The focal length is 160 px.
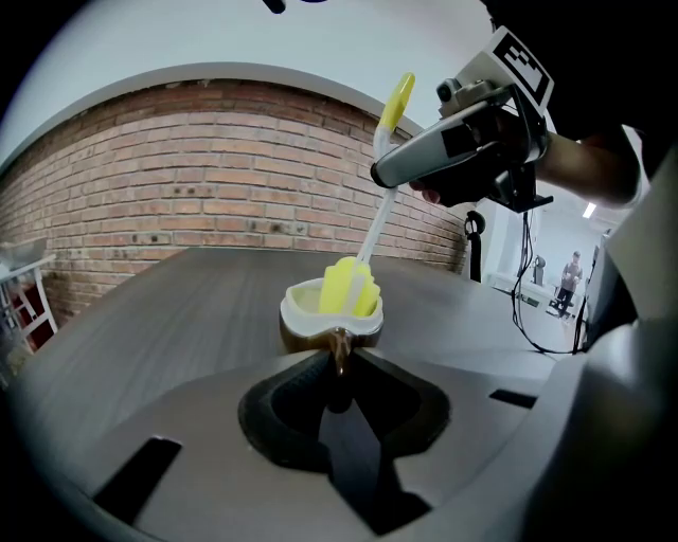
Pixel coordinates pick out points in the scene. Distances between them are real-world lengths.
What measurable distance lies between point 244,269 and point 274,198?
13.12 inches

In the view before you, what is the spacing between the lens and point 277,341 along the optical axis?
169mm

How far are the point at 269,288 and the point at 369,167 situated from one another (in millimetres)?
685

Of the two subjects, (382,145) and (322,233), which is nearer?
(382,145)

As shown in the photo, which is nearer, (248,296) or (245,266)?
(248,296)

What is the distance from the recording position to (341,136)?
1.850 ft

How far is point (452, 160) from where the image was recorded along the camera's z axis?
8.3cm

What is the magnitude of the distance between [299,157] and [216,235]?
1.432 ft

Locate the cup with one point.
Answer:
(301,310)

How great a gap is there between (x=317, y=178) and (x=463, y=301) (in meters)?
0.669

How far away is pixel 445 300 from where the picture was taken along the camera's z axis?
36.7 cm

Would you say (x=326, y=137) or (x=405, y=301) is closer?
(x=405, y=301)

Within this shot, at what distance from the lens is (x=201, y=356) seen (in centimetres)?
11.7

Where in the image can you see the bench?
(159, 317)

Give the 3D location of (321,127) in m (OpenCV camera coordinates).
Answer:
(-0.079, -0.588, 0.523)

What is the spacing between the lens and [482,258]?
1114mm

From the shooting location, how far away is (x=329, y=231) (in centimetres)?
68.2

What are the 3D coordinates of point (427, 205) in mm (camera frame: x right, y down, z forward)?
(529, -394, 865)

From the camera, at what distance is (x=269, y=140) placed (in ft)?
1.548
